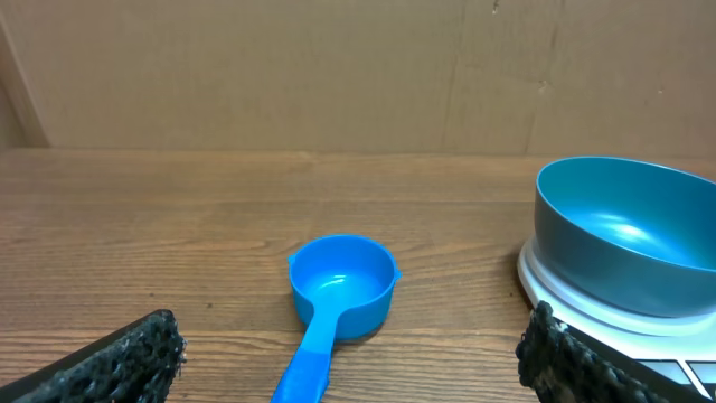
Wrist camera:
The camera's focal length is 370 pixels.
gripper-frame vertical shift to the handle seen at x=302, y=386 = Down by 11 cm
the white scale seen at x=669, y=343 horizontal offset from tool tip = Right by 23 cm
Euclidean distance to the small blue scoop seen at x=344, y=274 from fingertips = 24 cm
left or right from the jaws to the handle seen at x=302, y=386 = Left
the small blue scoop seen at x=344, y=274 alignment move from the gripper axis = Left by 1 cm, then down by 13 cm
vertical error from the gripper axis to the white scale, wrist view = Down by 14 cm
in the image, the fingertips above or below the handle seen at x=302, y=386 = Above
